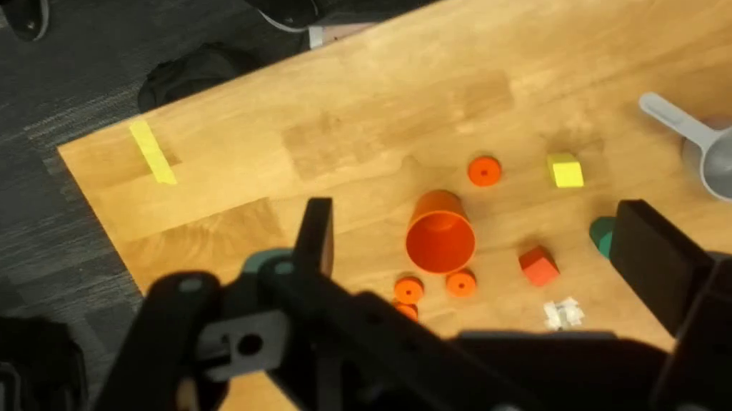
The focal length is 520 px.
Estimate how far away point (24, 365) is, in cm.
155.0
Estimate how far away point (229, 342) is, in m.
0.110
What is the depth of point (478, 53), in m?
0.574
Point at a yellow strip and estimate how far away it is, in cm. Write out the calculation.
Pixel: (154, 153)
Edges: (135, 121), (168, 184)
Size in pixels = √((168 - 135)² + (184 - 121)²) = 71 px
Actual size ≈ 8.8 cm
Depth = focal length · actual size / size in pixels = 520 · 8.8 / 71 = 64.5 cm
